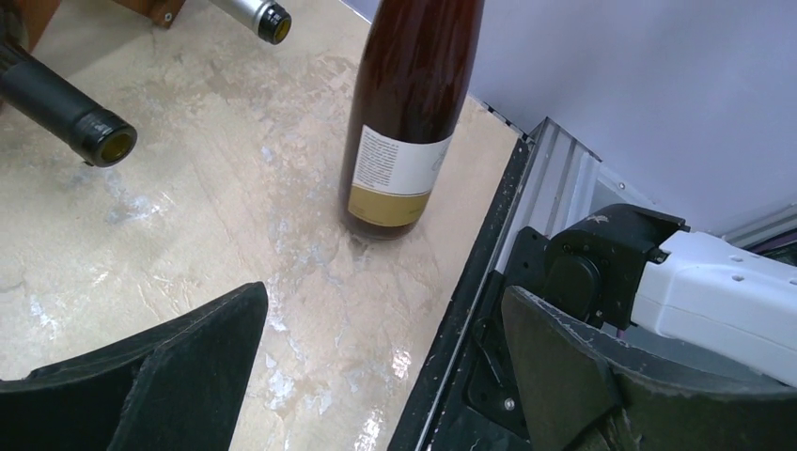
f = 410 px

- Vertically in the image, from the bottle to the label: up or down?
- down
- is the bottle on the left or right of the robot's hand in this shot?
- right
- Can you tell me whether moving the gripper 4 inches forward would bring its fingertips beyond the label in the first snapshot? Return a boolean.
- false
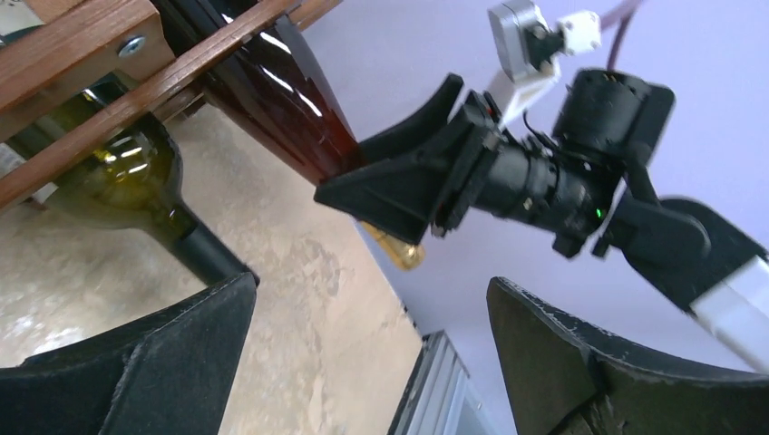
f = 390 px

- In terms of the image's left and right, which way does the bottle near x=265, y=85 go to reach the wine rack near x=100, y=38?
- left
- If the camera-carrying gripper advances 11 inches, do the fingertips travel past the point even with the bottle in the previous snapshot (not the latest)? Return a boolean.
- true
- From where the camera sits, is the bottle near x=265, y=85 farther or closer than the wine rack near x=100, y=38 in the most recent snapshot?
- farther
